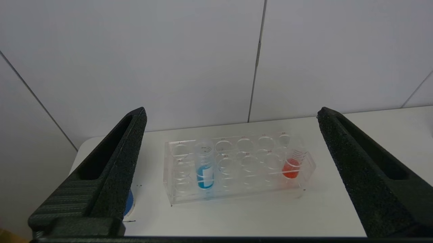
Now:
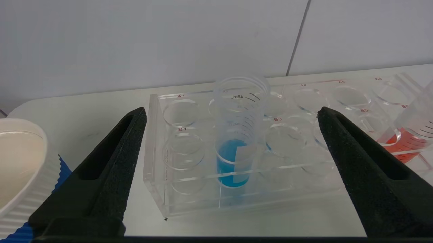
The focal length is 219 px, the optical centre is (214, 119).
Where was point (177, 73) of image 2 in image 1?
[179, 121]
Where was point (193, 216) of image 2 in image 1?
[186, 205]
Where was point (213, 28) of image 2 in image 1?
[200, 99]
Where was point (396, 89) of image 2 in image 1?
[291, 139]
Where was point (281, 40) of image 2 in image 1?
[241, 103]
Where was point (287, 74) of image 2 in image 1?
[248, 121]
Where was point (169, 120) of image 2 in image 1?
[174, 155]
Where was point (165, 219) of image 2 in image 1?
[171, 205]
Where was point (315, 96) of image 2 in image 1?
[248, 142]
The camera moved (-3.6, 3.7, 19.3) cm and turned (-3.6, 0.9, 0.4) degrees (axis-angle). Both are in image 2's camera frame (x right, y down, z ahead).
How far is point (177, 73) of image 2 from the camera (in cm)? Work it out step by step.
Same point in image 1: (179, 121)
Lens distortion: small
Corrected for the turn = (179, 121) rotated by (3.6, -0.9, -0.4) degrees = (175, 107)
Disparity in y = 107 − 73 = 34 px
Pixels from centre = 107 − 119 = -12 px
Depth = (focal length × move down − pixels from centre × move ahead) / disparity = (219 × 3.7 − (-12) × 19.3) / 34 = (810.3 − (-231.6)) / 34 = 1041.9 / 34 = 30.6 cm
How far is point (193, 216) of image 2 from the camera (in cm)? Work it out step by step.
Same point in image 1: (186, 205)
Lens distortion: small
Corrected for the turn = (186, 205) rotated by (3.6, -0.9, -0.4) degrees = (184, 190)
Disparity in y = 190 − 216 = -26 px
Pixels from centre = 190 − 119 = 71 px
Depth = (focal length × move down − pixels from centre × move ahead) / disparity = (219 × 3.7 − 71 × 19.3) / (-26) = (810.3 − 1370.3) / (-26) = -560 / (-26) = 21.5 cm
